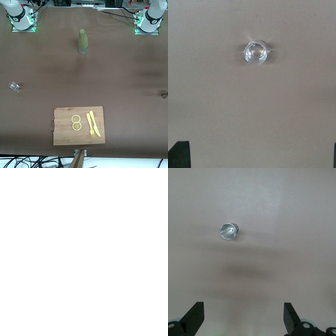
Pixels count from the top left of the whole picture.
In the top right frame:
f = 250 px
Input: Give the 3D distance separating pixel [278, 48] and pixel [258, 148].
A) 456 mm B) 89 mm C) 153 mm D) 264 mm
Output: D) 264 mm
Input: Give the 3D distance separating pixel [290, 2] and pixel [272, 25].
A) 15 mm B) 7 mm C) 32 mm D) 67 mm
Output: D) 67 mm
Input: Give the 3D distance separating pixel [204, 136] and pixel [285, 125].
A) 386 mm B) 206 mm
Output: B) 206 mm
